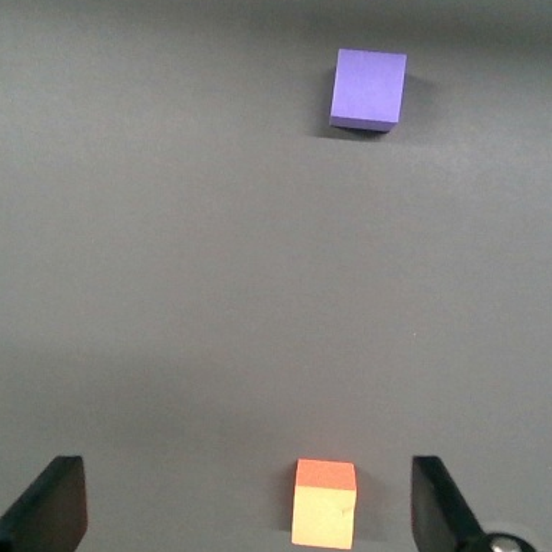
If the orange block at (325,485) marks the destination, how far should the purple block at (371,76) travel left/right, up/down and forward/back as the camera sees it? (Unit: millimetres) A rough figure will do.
left 37 mm, then down 389 mm, then forward 54 mm
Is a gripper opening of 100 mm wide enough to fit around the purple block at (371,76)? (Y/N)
Y
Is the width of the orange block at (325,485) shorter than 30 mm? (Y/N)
N
